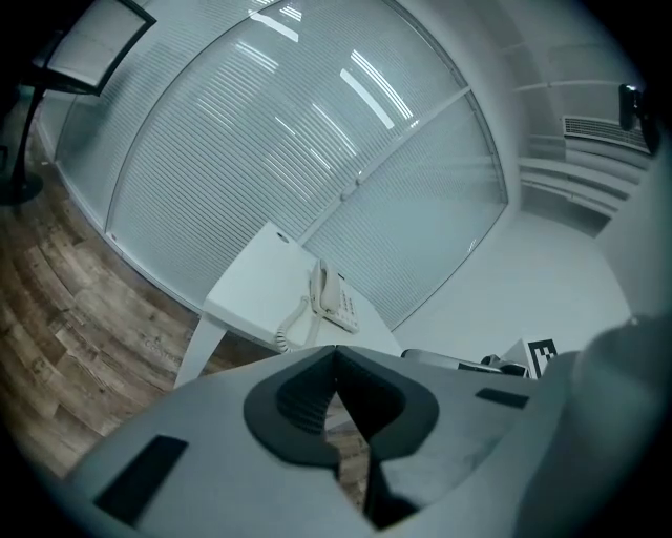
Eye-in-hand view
Along the camera's viewing axis, the telephone at <331, 299> is 37.9 cm out.
In the real scene, the telephone at <331, 299> and point <224, 303> are separated by 24.0 cm, point to point.
The extra depth of point <477, 242> over point <375, 156> is 40.7 cm.
Of point <459, 252> and point <224, 303>, the one with the larger depth is point <459, 252>.
